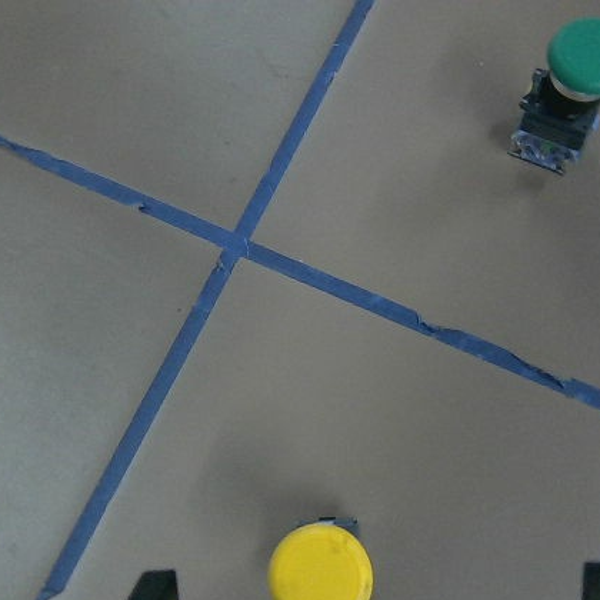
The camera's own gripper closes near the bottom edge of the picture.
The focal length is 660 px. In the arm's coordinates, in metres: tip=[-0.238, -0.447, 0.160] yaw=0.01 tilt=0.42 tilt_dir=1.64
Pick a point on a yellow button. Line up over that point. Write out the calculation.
Yellow button: pixel (319, 577)
Spot straight below the gripper: (368, 573)
Gap right in the image ≈ -0.018 m
Gap up in the image ≈ -0.002 m
Image right, in the arm's axes = (cos(yaw), sin(yaw)) = (cos(0.01), sin(0.01)) = (1.000, 0.010)
Image up, in the arm's axes = (-sin(yaw), cos(yaw)) = (-0.010, 1.000)
Move = gap right · image right + gap up · image up = -0.018 · (1.000, 0.010) + (-0.002) · (-0.010, 1.000) = (-0.018, -0.002) m
New position = tip + move = (-0.238, -0.447) + (-0.018, -0.002) = (-0.256, -0.449) m
Length of the move = √((-0.018)² + (-0.002)²) = 0.018 m
Already lined up (within 0.02 m)? 0.018 < 0.02, so yes
